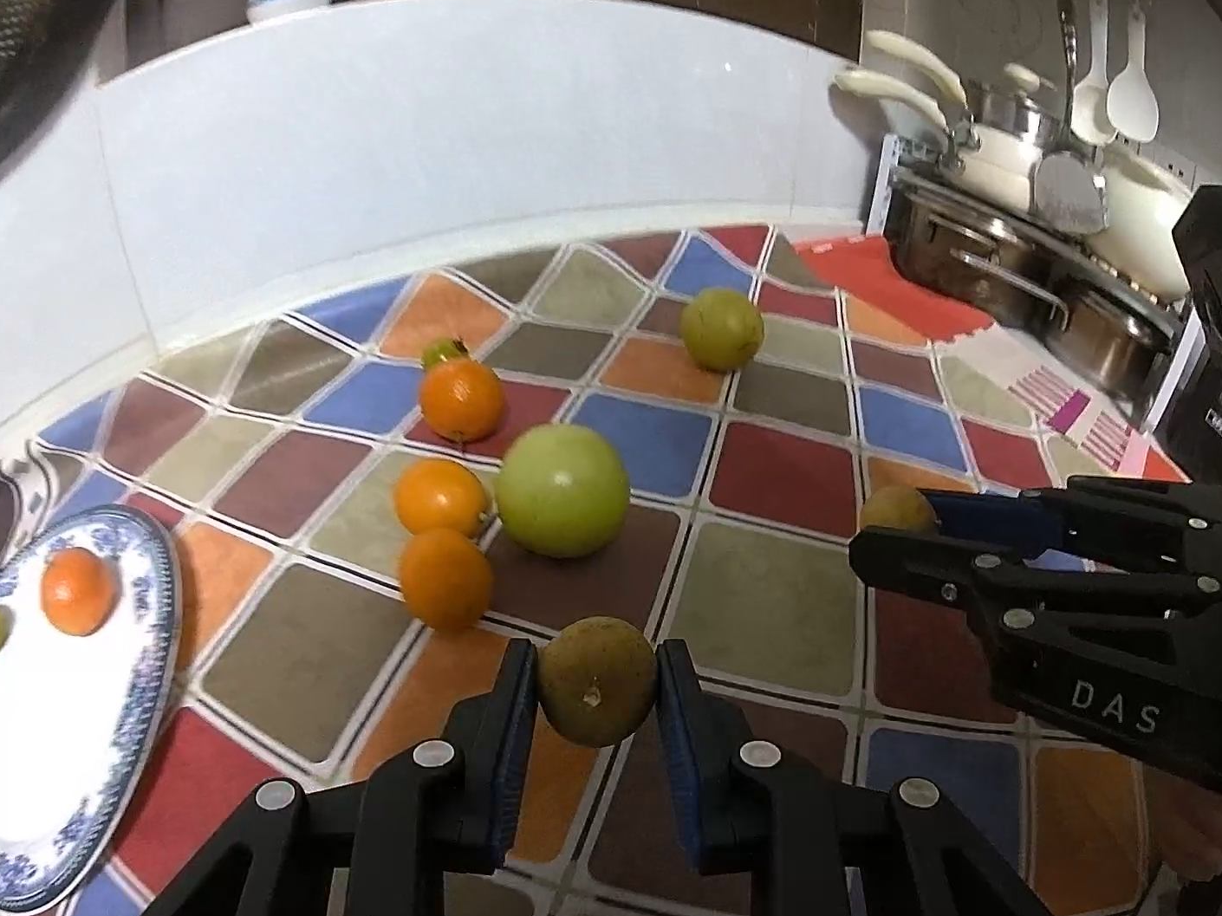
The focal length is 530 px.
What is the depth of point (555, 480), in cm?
17.5
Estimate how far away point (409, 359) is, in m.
0.303
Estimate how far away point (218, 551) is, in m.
0.192
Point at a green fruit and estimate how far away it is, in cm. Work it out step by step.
Location: (560, 483)
Edges: (495, 490), (629, 490)
Apparent size = 629 − 495 = 134 px
Real size ≈ 4.6 cm
Depth = focal length × real size ÷ apparent size = 530 × 4.6 ÷ 134 = 18.2 cm
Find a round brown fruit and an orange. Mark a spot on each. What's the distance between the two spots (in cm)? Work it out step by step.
Round brown fruit: at (599, 679), depth ≈ 9.8 cm
Orange: at (445, 574), depth ≈ 16.0 cm
Difference across the image ≈ 4.9 cm
Depth difference = 16.0 − 9.8 = 6.2 cm
Distance = √(difference across the image² + depth difference²) = √(4.9² + 6.2²) = 7.9 cm
